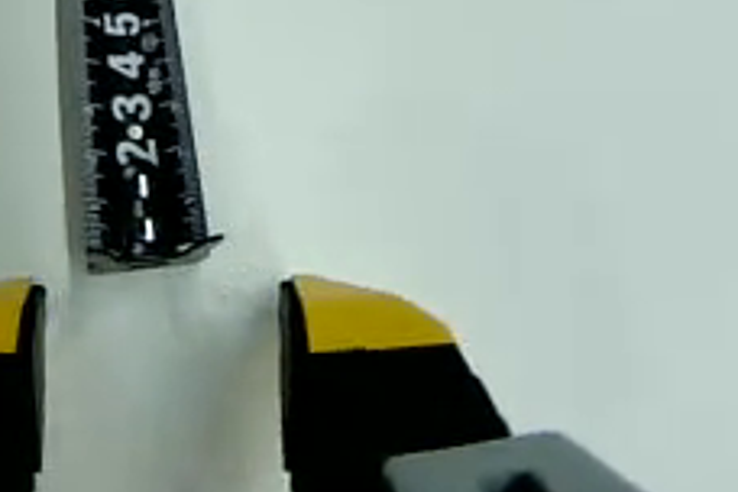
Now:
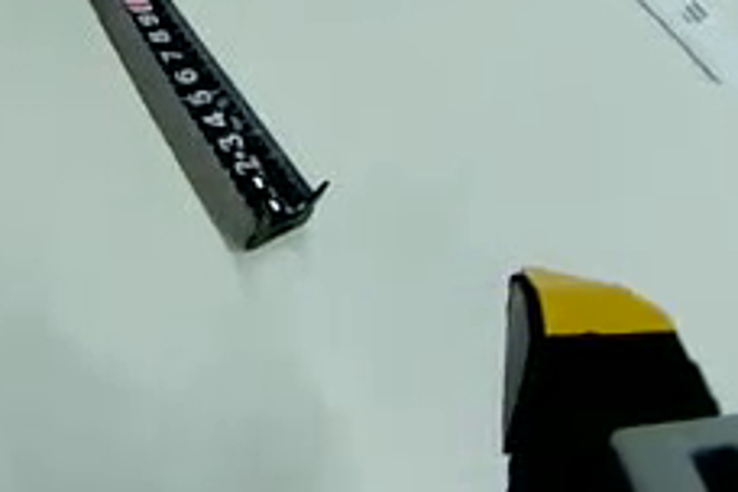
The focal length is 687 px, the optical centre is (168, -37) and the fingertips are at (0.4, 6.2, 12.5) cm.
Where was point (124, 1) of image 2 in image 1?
out of view
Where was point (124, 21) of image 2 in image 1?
out of view
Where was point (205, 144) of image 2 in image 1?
[90, 101]
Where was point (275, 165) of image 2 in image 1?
[175, 167]
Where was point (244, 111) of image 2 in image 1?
[171, 67]
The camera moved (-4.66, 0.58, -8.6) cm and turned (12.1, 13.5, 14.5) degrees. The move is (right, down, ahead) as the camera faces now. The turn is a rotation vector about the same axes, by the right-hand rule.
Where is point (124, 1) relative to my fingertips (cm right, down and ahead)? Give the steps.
Same point in image 1: out of view, so can't triangulate
Depth by eye ~ 25.4 cm
Right of the camera = (x - centre x) * depth / focal length = (124 - 168) * 25.4 / 687 = -1.6 cm
Down from the camera = (y - centre y) * depth / focal length = (1 - (-37)) * 25.4 / 687 = 1.4 cm
From the fingertips = (right, down, depth) - fingertips = (-1.6, 1.4, 25.4) - (0.4, 6.2, 12.5) = (-2.0, -4.8, 12.9) cm
Between the fingers? no
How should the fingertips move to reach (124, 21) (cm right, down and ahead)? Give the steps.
Same point in image 1: out of view, so can't triangulate
Depth by eye ~ 24.8 cm
Right of the camera = (x - centre x) * depth / focal length = (124 - 168) * 24.8 / 687 = -1.6 cm
Down from the camera = (y - centre y) * depth / focal length = (21 - (-37)) * 24.8 / 687 = 2.1 cm
From the fingertips = (right, down, depth) - fingertips = (-1.6, 2.1, 24.8) - (0.4, 6.2, 12.5) = (-2.0, -4.1, 12.3) cm
Between the fingers? no
